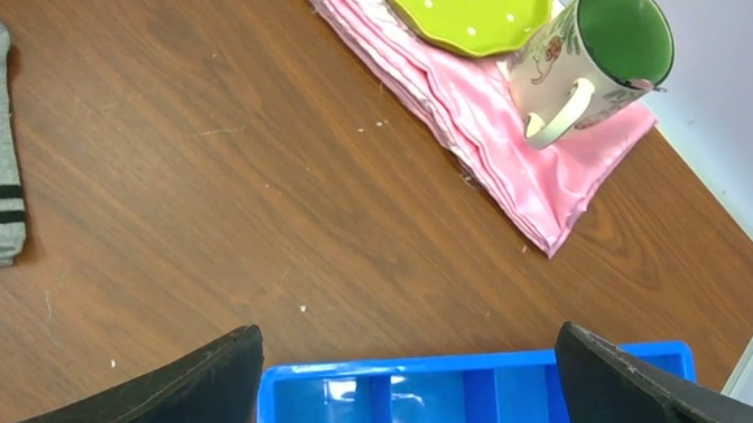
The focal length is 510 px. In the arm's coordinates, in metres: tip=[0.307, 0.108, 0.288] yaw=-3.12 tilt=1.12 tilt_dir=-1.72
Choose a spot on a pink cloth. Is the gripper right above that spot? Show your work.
Pink cloth: pixel (459, 95)
Spot straight below the gripper: (314, 361)
Offset right in the picture ~ 0.127 m
Offset up in the picture ~ 0.240 m
Picture right, in the arm's axes = (cos(yaw), sin(yaw)) = (cos(-3.12), sin(-3.12)) = (-1.000, -0.022)
Picture up, in the arm's axes = (-sin(yaw), cos(yaw)) = (0.022, -1.000)
Move = offset right * picture right + offset up * picture up = 0.127 * (-1.000, -0.022) + 0.240 * (0.022, -1.000) = (-0.122, -0.243) m
Target = tip + move = (0.307, 0.108) + (-0.122, -0.243) = (0.185, -0.135) m
Distance to move = sqrt((-0.122)**2 + (-0.243)**2) = 0.272 m
Lined up (within 0.02 m)? 0.272 >= 0.02, so no
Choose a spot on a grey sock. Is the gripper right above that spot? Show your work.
Grey sock: pixel (4, 199)
Spot straight below the gripper: (314, 361)
Offset right in the picture ~ -0.209 m
Offset up in the picture ~ 0.111 m
Picture right, in the arm's axes = (cos(yaw), sin(yaw)) = (cos(-3.12), sin(-3.12)) = (-1.000, -0.022)
Picture up, in the arm's axes = (-sin(yaw), cos(yaw)) = (0.022, -1.000)
Move = offset right * picture right + offset up * picture up = -0.209 * (-1.000, -0.022) + 0.111 * (0.022, -1.000) = (0.211, -0.106) m
Target = tip + move = (0.307, 0.108) + (0.211, -0.106) = (0.518, 0.002) m
Distance to move = sqrt(0.211**2 + (-0.106)**2) = 0.236 m
Lined up (within 0.02 m)? 0.236 >= 0.02, so no
